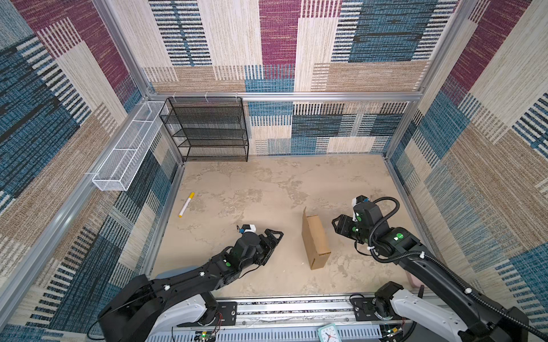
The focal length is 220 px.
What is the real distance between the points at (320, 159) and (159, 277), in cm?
94.2
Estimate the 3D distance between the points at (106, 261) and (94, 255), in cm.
5.8
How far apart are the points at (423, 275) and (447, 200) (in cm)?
51.1
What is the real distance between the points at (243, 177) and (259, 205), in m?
0.194
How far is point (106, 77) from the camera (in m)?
0.736
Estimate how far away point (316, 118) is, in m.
1.112
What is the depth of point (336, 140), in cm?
122.5
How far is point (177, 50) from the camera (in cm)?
82.7
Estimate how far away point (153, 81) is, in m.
0.916
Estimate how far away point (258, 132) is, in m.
1.161
